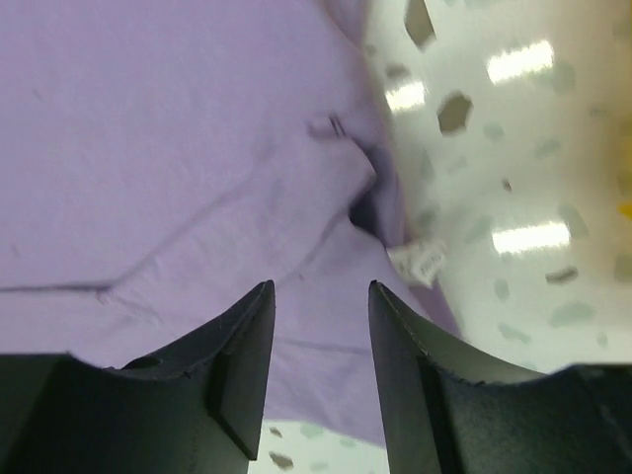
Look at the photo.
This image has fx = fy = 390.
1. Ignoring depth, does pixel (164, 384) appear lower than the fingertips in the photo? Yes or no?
yes
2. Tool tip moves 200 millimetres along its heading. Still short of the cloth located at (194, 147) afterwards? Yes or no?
no
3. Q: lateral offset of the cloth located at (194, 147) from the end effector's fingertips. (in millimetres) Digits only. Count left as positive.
74
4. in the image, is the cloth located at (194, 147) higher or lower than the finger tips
higher
